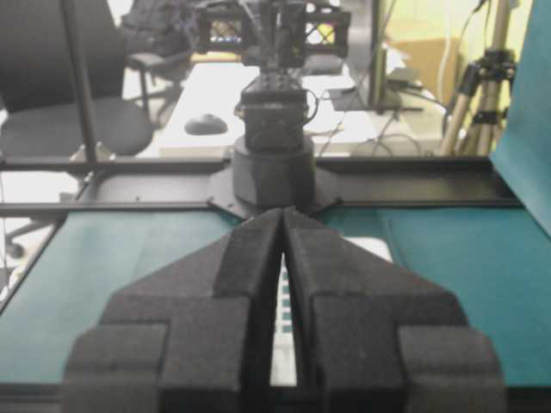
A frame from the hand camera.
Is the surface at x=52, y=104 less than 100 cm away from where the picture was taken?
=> No.
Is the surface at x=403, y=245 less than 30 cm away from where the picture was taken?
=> No.
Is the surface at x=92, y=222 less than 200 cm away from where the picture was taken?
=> Yes.
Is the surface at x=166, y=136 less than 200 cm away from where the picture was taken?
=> Yes.
